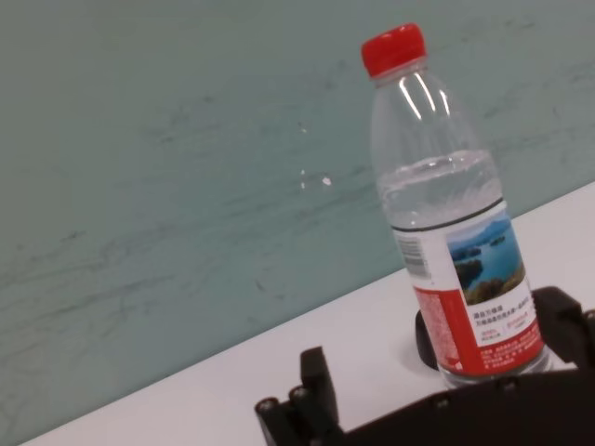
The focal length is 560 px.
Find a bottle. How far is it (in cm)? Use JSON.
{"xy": [437, 176], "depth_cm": 28.7}
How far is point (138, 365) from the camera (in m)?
0.552
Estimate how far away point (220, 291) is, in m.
0.569
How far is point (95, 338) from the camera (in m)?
0.536
